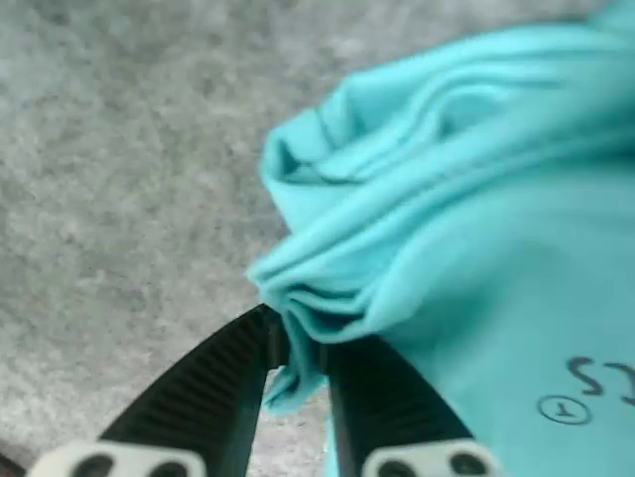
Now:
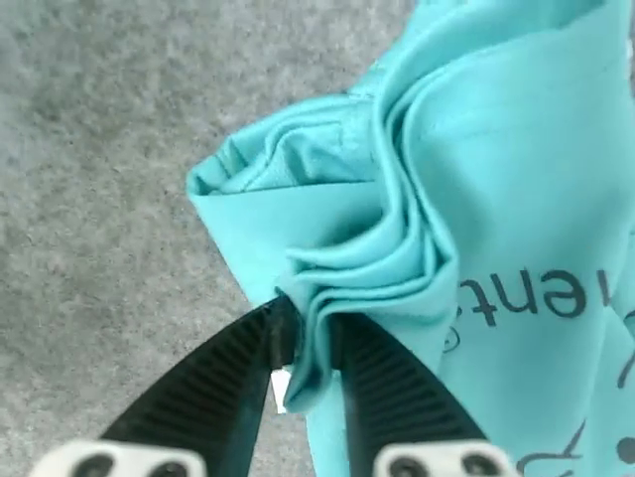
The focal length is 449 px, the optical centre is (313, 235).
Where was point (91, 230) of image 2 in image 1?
[119, 194]
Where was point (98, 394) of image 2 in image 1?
[126, 375]
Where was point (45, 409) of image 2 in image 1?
[64, 382]
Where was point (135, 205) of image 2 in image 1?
[184, 166]
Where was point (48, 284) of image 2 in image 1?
[61, 254]
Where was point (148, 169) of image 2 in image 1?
[207, 116]
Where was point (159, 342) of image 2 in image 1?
[204, 334]
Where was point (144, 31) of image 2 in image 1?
out of view
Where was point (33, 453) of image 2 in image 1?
[55, 419]
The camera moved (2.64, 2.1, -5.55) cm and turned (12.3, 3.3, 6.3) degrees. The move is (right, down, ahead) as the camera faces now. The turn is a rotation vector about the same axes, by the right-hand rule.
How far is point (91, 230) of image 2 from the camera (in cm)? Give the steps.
In image 1: (119, 194)
Lens distortion: small
With the camera's turn undone = (119, 194) rotated by (-12.3, -3.3, -6.3) degrees = (88, 315)
Shift in y = 315 − 230 = 85 px
Pixels from centre = 315 − 235 = 80 px
Depth = (focal length × move down − pixels from centre × move ahead) ÷ shift = (449 × 2.1 − 80 × (-5.55)) ÷ 85 = (942.9 − (-444)) ÷ 85 = 1386.9 ÷ 85 = 16.3 cm
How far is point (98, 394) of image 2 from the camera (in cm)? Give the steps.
In image 1: (126, 375)
Lens distortion: small
With the camera's turn undone = (126, 375) rotated by (-12.3, -3.3, -6.3) degrees = (98, 521)
Shift in y = 521 − 394 = 127 px
Pixels from centre = 521 − 235 = 286 px
Depth = (focal length × move down − pixels from centre × move ahead) ÷ shift = (449 × 2.1 − 286 × (-5.55)) ÷ 127 = (942.9 − (-1587.3)) ÷ 127 = 2530.2 ÷ 127 = 19.9 cm
